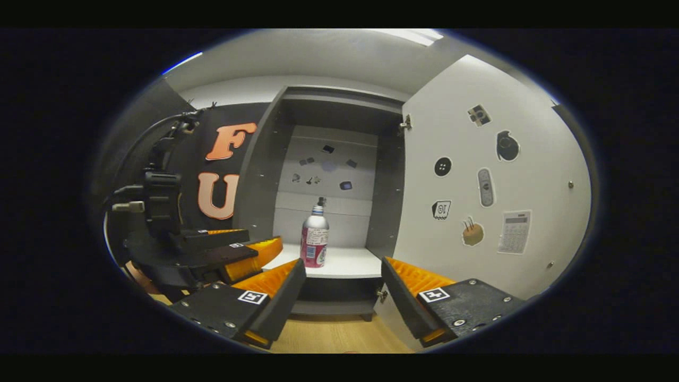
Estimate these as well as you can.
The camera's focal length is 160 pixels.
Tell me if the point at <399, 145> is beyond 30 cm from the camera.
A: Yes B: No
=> A: Yes
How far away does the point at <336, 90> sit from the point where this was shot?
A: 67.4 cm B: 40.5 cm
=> B: 40.5 cm
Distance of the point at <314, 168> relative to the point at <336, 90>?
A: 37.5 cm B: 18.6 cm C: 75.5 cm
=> A: 37.5 cm
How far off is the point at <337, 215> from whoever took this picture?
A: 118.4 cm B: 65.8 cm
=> B: 65.8 cm
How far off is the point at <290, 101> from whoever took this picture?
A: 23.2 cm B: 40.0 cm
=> B: 40.0 cm
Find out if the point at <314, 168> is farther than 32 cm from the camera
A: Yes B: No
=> A: Yes
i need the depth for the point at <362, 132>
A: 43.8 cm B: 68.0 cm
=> B: 68.0 cm
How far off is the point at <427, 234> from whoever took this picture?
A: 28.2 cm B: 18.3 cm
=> A: 28.2 cm
